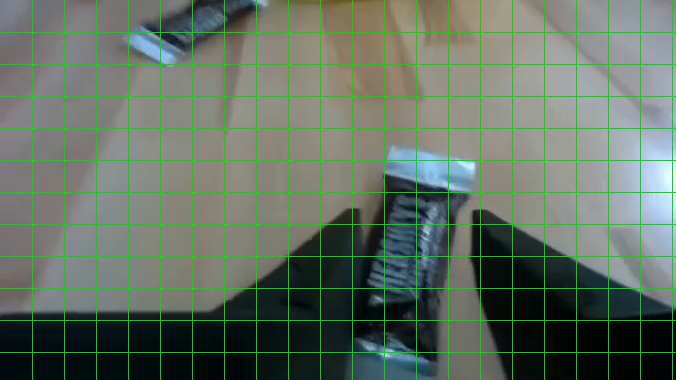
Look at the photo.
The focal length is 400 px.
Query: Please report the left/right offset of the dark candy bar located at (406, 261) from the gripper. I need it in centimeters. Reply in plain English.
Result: That's 0.5 centimeters to the left.
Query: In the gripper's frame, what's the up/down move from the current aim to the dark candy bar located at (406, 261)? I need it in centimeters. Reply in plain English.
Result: Offset is 1.0 centimeters down.
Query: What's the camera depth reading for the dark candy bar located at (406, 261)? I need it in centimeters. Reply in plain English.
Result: Somewhere near 11.4 centimeters.
